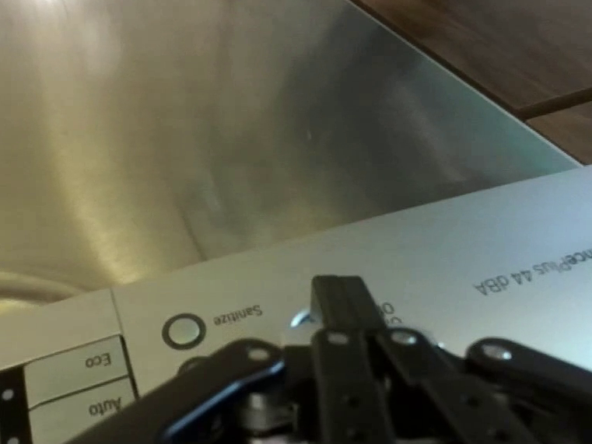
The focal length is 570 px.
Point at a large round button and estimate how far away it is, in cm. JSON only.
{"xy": [184, 330], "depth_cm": 17.6}
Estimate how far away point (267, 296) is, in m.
0.185
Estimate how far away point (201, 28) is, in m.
0.382
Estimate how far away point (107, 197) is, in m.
0.255
